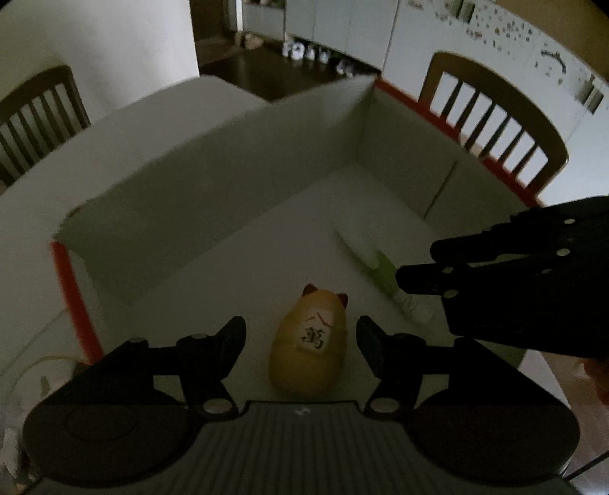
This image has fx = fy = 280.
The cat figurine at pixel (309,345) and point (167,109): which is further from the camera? point (167,109)
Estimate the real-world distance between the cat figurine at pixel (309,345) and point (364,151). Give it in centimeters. approx. 20.4 cm
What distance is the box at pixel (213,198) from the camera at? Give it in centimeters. approx. 19.0 cm
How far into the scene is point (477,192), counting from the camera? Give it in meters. approx. 0.187 m
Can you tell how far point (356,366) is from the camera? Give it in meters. approx. 0.180 m
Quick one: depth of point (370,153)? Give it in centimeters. approx. 25.8 cm
